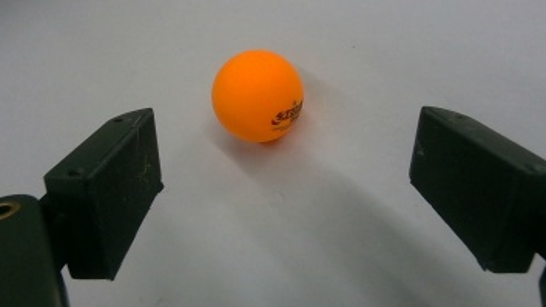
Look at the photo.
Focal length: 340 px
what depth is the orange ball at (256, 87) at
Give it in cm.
It's about 13 cm away.

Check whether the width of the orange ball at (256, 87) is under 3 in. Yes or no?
Yes.

